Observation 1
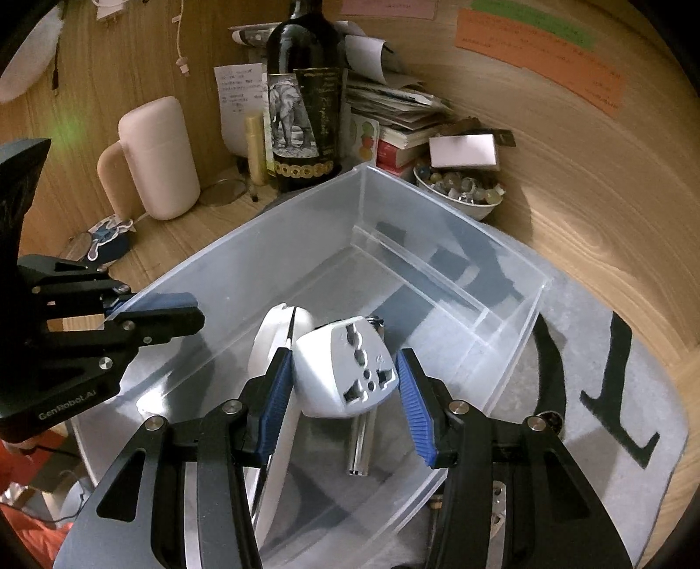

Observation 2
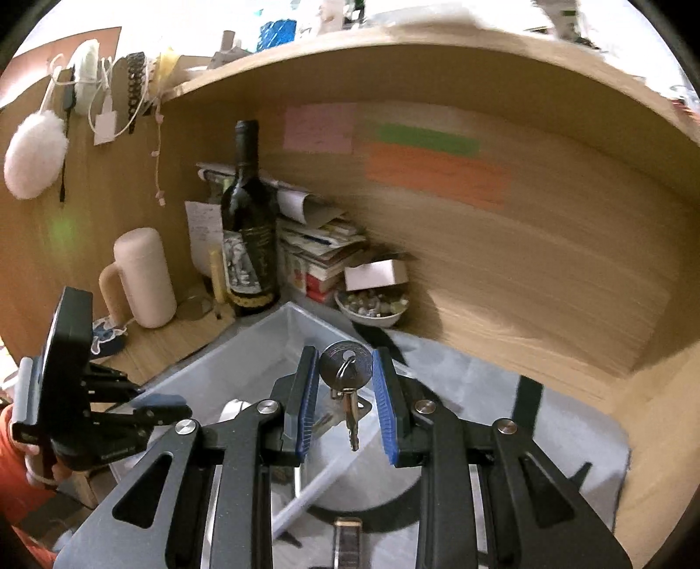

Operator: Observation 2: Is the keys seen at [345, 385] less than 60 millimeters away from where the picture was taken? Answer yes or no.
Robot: no
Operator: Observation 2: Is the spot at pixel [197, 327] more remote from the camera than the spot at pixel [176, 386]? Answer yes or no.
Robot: yes
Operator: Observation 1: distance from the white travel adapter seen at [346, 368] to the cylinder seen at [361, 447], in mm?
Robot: 69
